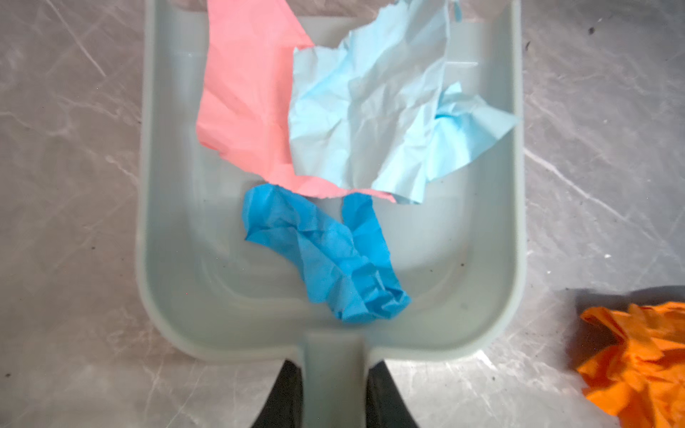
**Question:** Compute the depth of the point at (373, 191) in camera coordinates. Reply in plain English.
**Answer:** By my estimate, the point at (373, 191) is 3.2 inches from the camera.

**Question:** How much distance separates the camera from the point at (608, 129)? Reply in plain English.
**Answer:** The estimated depth of the point at (608, 129) from the camera is 5.3 inches.

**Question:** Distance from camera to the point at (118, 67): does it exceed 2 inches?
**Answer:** yes

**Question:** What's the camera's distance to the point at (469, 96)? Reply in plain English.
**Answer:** The range from the camera to the point at (469, 96) is 3.4 inches.

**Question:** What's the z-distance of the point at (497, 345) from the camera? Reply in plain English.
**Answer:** The image puts the point at (497, 345) at a depth of 5.1 inches.

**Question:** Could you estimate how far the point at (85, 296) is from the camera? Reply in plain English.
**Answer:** The distance between the lens and the point at (85, 296) is 4.6 inches.

